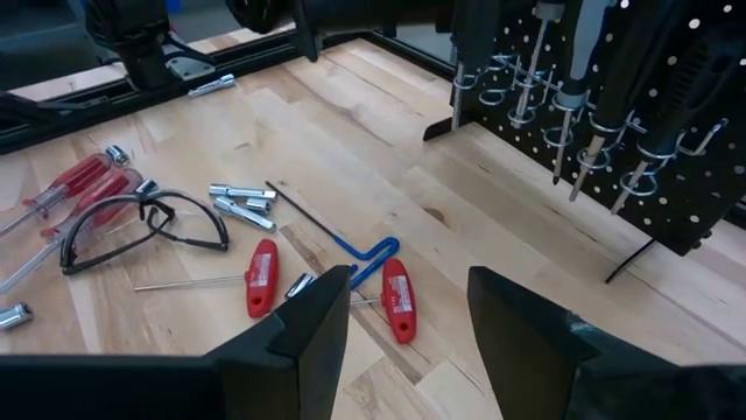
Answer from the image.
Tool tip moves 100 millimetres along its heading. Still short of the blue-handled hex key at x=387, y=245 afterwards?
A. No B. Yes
B.
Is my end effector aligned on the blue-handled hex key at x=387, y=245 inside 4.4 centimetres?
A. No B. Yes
A.
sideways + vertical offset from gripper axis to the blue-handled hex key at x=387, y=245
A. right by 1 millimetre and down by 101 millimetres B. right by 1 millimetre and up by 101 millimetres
A.
